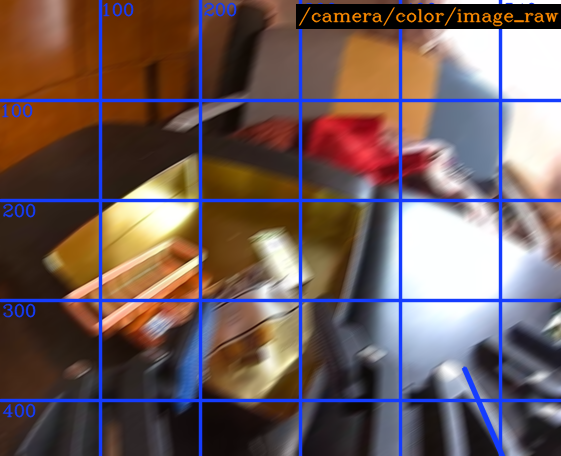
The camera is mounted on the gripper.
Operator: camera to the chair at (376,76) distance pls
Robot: The camera is 34.0 inches from the chair at (376,76).
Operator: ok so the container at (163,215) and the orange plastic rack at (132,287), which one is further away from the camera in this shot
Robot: The container sits farther back.
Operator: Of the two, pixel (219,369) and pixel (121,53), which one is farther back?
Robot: Farther: pixel (121,53)
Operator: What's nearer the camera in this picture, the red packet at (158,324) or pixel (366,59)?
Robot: Closer: the red packet at (158,324)
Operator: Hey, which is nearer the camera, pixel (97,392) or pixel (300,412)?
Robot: That would be pixel (97,392).
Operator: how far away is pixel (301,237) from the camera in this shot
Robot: The camera is 13.9 inches from pixel (301,237).
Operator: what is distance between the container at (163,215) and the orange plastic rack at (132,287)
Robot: The distance is about 6.3 inches.
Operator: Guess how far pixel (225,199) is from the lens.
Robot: 15.7 inches from the camera.
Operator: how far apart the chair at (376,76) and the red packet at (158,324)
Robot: The distance is about 41.7 inches.
